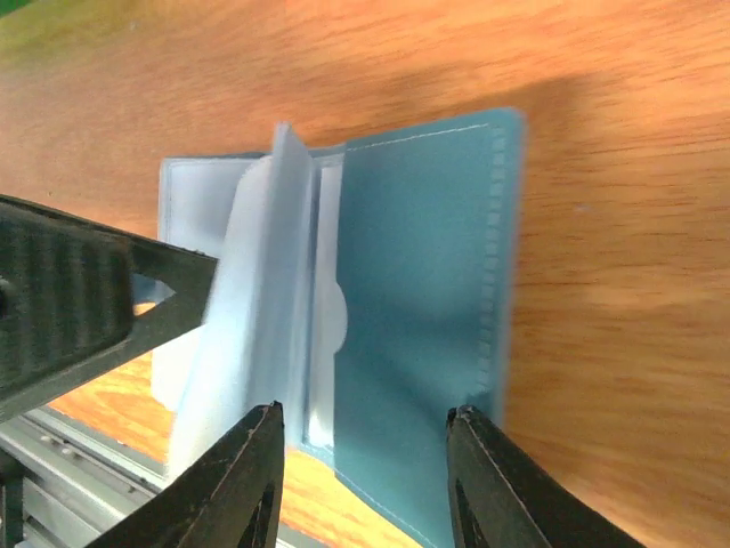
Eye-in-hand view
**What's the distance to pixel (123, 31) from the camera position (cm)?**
Pixel (123, 31) lies at roughly 20.9 centimeters from the camera.

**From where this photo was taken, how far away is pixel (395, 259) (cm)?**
Pixel (395, 259) appears at a camera distance of 12.1 centimeters.

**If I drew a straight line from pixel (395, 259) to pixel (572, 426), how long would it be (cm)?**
The Euclidean distance from pixel (395, 259) to pixel (572, 426) measures 6.0 centimeters.

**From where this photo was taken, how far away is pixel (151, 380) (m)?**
The z-distance from the camera to pixel (151, 380) is 0.207 meters.

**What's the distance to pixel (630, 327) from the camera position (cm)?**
Pixel (630, 327) appears at a camera distance of 10.2 centimeters.

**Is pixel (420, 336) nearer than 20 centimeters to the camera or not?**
Yep

